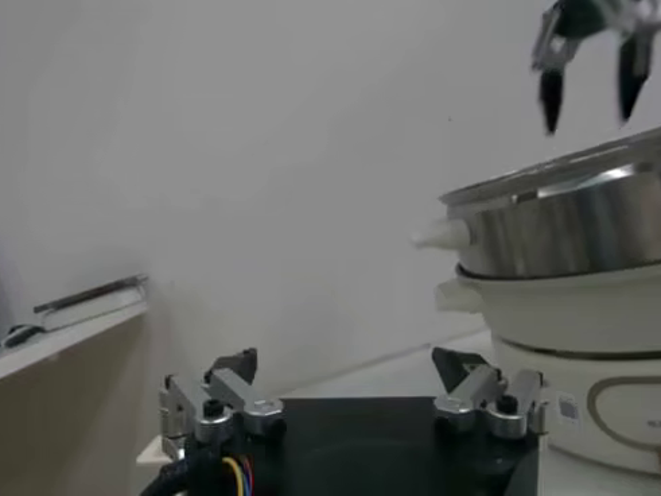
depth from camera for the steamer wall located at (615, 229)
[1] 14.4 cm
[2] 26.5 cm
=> [2]
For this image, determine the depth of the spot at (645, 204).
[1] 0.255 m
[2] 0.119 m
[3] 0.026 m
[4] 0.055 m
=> [1]
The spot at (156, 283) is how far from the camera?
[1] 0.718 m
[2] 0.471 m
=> [1]
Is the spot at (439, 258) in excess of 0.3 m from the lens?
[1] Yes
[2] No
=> [1]
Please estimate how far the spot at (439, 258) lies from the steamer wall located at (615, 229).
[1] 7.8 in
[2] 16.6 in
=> [2]
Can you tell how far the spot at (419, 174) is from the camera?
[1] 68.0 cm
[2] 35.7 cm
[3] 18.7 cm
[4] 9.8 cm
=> [1]
